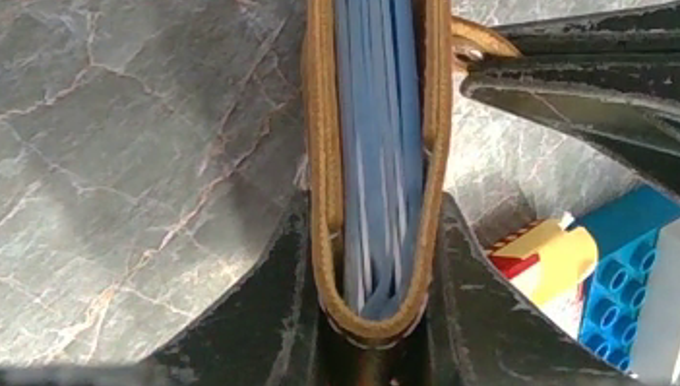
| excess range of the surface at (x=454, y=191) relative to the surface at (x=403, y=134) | 12.2 centimetres. |
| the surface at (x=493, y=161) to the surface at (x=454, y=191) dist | 1.5 centimetres. |
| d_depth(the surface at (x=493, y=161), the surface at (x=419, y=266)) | 13.1 centimetres. |
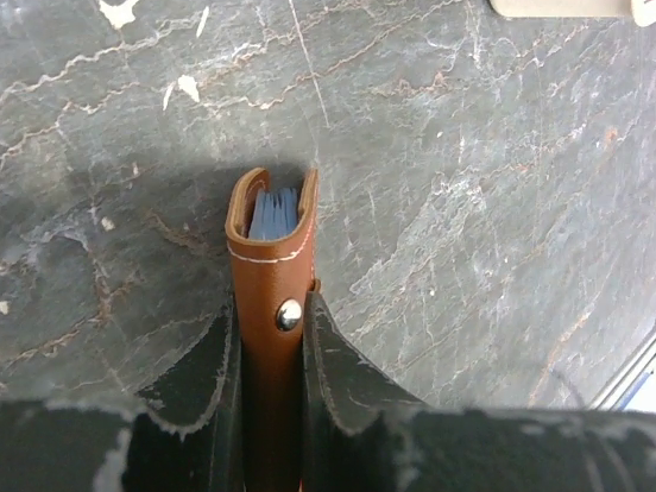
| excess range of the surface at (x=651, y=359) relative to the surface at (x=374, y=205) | 46.7 centimetres. |
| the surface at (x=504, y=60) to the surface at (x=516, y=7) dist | 3.1 centimetres. |
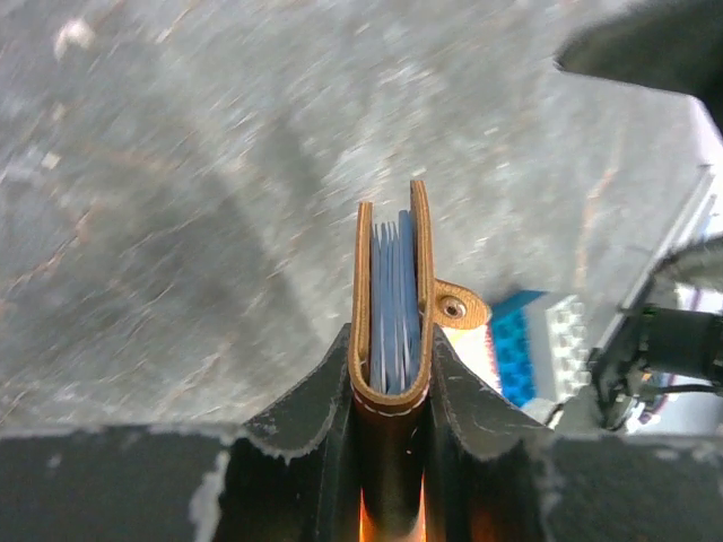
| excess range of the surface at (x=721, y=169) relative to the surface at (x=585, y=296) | 22.0 centimetres. |
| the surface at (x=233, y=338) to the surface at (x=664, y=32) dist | 19.1 centimetres. |
